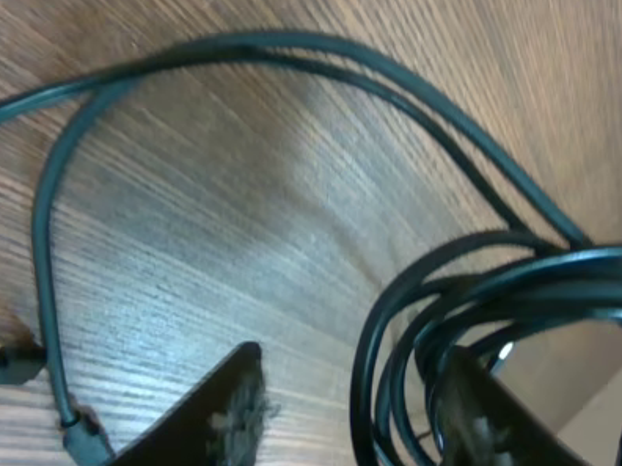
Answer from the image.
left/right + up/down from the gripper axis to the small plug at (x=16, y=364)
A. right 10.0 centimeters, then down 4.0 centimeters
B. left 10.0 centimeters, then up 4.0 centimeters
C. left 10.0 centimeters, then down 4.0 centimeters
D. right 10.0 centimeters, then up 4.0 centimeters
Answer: C
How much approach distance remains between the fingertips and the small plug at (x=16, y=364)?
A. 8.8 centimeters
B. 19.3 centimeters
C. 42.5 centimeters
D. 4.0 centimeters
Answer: D
